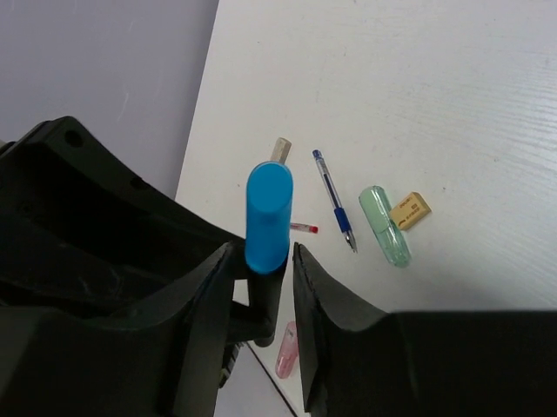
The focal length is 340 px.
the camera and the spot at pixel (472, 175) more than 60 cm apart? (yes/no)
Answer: no
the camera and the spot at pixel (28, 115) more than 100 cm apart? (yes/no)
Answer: no
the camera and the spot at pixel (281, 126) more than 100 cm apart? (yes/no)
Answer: no
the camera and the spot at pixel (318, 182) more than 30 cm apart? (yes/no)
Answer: yes
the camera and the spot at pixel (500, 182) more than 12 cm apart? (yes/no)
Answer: yes
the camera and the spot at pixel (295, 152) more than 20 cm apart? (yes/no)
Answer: yes
